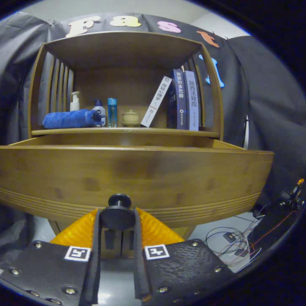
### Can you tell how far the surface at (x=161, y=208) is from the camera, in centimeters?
The camera is 15.6 cm from the surface at (x=161, y=208).

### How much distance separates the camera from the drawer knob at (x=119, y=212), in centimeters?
Estimated at 11.1 cm.

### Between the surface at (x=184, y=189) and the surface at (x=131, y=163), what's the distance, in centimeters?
Close to 7.0 cm.

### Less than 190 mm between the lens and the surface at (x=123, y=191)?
yes

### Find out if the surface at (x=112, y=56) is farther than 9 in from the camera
yes

